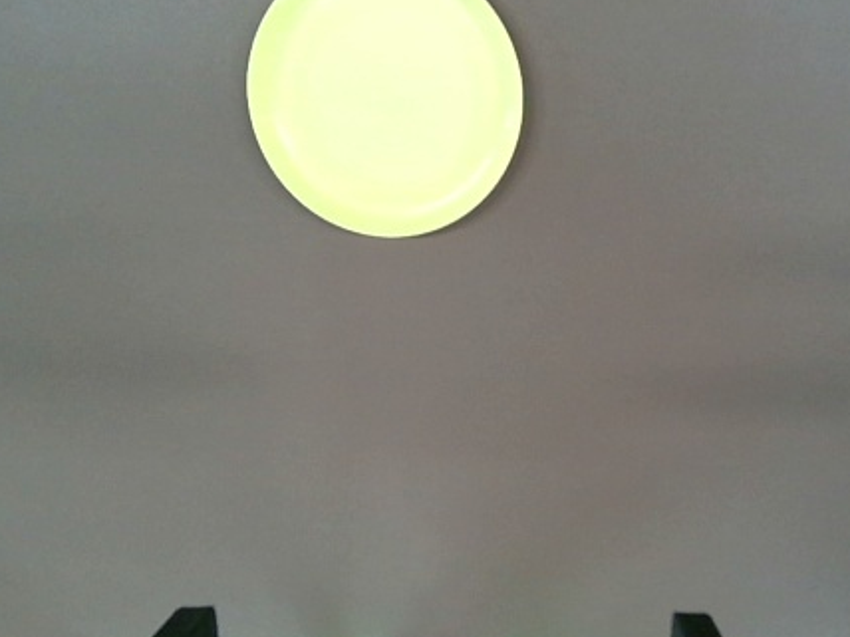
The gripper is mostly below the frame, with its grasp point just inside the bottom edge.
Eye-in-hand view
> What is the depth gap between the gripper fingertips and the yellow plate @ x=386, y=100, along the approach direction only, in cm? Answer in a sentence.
The forward distance from the fingertips along the gripper's pointing direction to the yellow plate @ x=386, y=100 is 38.8 centimeters.
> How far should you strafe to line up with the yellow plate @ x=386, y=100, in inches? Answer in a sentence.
The lateral move that lines the hand up with the yellow plate @ x=386, y=100 is 2.6 inches to the left.
